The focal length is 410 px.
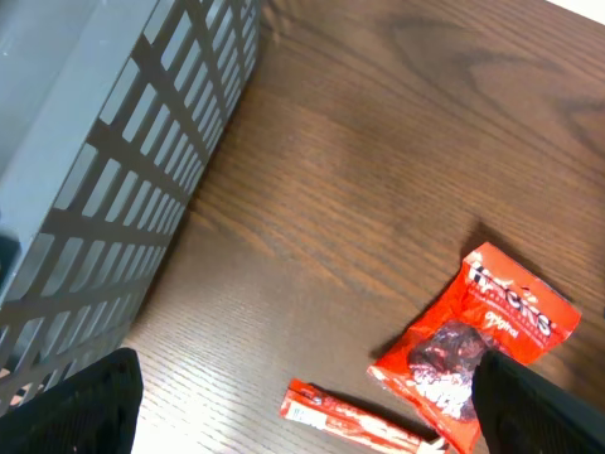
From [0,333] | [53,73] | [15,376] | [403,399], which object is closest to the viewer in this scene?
[0,333]

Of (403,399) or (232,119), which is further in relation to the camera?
(232,119)

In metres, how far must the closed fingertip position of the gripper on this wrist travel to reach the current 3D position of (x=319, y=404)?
0.291

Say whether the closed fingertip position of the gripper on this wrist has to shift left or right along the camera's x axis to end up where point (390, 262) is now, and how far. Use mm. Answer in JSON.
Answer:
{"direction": "right", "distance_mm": 82}

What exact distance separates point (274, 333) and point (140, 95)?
0.840ft

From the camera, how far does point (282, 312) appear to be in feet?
1.230

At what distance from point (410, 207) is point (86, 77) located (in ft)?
1.034

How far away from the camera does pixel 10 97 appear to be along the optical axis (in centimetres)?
37.7

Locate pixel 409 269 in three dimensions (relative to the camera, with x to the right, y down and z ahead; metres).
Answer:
(0.099, 0.039, 0.381)

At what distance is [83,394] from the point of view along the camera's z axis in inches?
2.98

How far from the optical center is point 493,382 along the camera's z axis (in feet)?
0.282

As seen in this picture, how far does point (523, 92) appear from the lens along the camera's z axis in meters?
0.403

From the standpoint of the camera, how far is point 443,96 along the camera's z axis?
1.316ft

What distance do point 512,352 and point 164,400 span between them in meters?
0.303

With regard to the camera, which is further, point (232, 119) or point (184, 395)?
point (232, 119)

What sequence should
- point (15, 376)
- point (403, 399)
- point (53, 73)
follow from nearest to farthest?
point (15, 376), point (403, 399), point (53, 73)

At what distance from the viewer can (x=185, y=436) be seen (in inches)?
14.24

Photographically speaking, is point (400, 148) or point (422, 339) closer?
point (422, 339)

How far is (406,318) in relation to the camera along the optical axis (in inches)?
14.80

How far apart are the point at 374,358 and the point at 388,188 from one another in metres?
0.158

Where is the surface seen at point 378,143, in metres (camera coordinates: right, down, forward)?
(0.074, -0.081, 0.394)

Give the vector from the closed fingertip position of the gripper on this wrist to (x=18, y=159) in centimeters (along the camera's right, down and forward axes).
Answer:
(-8.3, -5.3, 2.4)

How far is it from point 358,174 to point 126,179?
0.241 m

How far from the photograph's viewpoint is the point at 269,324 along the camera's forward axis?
1.225ft

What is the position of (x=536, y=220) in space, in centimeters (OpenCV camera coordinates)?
(22.4, -0.7, 38.9)

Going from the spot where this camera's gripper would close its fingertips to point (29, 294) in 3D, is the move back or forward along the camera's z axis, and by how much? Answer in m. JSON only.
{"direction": "forward", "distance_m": 0.057}

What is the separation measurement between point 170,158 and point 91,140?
0.311ft
